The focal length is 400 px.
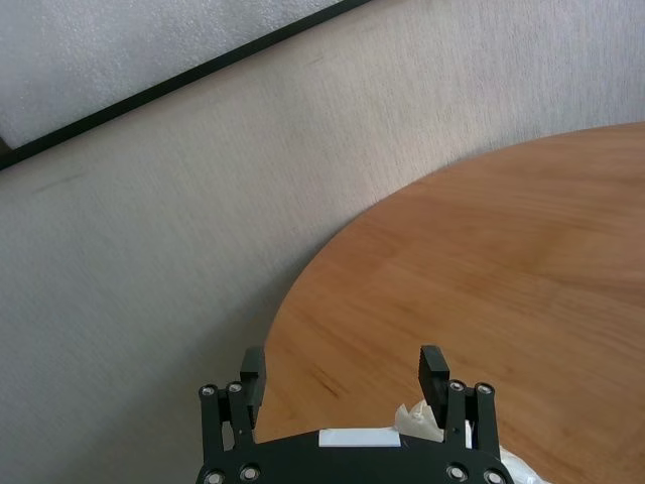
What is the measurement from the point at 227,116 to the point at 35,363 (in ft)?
1.241

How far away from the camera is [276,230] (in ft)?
1.722

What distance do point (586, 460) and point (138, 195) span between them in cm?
45.8

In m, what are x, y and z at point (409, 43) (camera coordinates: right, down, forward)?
(0.115, -0.254, 0.494)

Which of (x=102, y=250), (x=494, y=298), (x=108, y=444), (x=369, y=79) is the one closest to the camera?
(x=494, y=298)

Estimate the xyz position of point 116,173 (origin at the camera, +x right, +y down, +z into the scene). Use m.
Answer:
(-0.222, -0.079, 0.433)

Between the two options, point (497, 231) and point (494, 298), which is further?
point (497, 231)

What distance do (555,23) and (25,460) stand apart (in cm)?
93.8

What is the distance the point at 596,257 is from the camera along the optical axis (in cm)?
33.2

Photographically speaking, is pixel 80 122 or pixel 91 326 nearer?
pixel 80 122

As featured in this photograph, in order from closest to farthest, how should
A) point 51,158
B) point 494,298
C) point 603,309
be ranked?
1. point 603,309
2. point 494,298
3. point 51,158

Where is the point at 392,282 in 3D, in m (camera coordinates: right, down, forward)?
(0.076, 0.037, 0.404)

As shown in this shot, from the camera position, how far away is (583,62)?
59.7cm

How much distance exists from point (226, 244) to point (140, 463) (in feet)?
1.188

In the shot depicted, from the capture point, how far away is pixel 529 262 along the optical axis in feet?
1.167

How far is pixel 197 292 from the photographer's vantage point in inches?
20.37

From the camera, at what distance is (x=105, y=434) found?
544mm

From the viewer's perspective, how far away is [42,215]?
0.422 meters

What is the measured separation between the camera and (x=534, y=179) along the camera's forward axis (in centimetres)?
45.9

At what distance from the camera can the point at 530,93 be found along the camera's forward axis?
585mm

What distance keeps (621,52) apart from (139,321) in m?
0.816

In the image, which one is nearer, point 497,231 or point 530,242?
point 530,242
